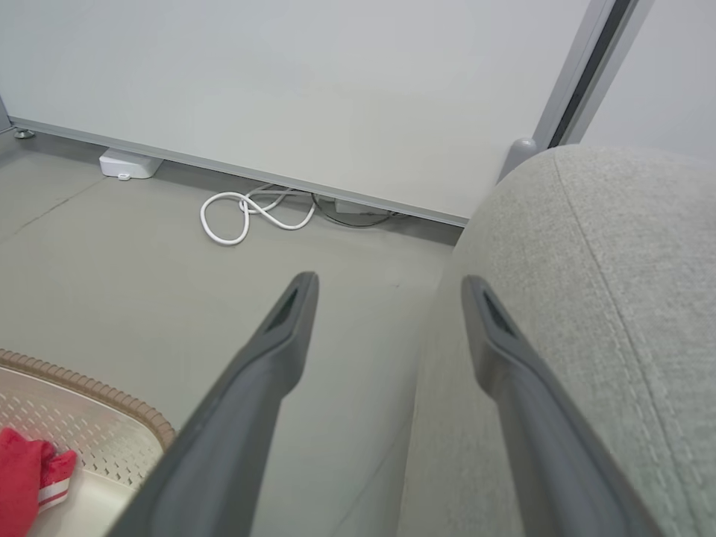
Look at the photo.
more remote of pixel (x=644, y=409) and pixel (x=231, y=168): Pixel (x=231, y=168)
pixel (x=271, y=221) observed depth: 69 cm
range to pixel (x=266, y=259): 62 cm
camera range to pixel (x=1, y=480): 30 cm
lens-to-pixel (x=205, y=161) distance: 68 cm
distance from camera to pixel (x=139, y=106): 64 cm
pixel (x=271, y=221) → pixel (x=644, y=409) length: 65 cm
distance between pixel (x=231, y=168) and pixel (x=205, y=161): 5 cm
